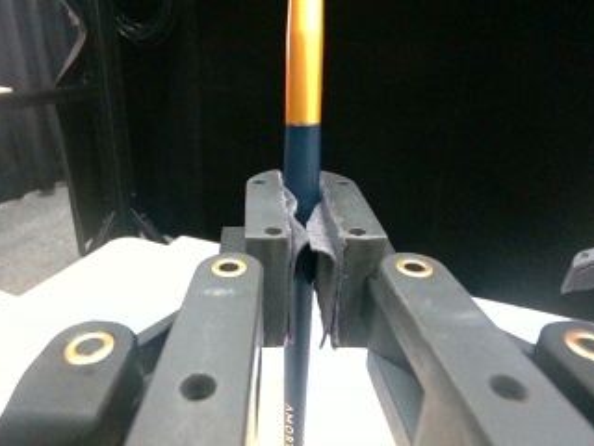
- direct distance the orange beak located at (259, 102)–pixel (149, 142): No orange beak in this image
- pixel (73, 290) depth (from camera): 0.418 m
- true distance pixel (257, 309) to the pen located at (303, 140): 0.051 m
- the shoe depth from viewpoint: No shoe visible
